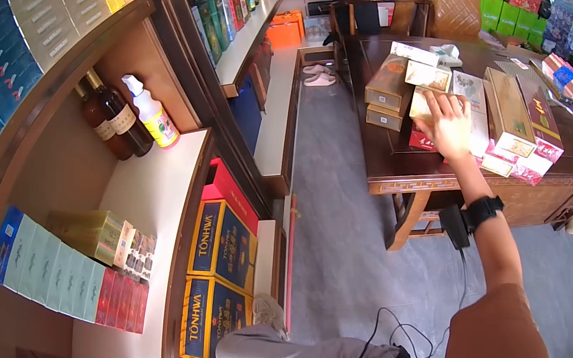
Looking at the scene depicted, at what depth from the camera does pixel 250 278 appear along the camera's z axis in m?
0.902

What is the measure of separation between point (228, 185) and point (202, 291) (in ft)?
1.154

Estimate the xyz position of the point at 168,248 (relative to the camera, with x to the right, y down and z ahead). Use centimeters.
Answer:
(-25.2, 13.7, 49.3)

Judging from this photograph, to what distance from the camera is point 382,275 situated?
103.8 centimetres

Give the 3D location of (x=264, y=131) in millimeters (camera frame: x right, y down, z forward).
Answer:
(-123, -262, 1409)

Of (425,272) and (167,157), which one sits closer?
(167,157)

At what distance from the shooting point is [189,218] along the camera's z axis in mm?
552

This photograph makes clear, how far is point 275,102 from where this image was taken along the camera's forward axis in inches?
60.74

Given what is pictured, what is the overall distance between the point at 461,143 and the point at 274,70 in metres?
1.641

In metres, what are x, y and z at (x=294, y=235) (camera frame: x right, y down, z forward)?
(0.038, 0.269, 1.232)

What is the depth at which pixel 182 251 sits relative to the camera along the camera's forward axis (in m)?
0.503

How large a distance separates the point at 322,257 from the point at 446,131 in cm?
92.6

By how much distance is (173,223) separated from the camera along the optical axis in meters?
0.527

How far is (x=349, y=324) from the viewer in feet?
3.072

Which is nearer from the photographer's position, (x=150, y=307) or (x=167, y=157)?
(x=150, y=307)

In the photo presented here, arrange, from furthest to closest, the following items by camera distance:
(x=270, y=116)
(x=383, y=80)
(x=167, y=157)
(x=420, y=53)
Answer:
(x=270, y=116) > (x=167, y=157) > (x=383, y=80) > (x=420, y=53)

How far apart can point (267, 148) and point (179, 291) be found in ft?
3.085

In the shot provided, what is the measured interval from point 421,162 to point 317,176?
85.4cm

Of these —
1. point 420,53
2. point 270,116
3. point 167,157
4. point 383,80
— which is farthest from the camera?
point 270,116

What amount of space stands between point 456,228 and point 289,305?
89.7 centimetres

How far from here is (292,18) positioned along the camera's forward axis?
1.889m

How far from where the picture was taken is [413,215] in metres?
0.804

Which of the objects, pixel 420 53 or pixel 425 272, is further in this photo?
pixel 425 272
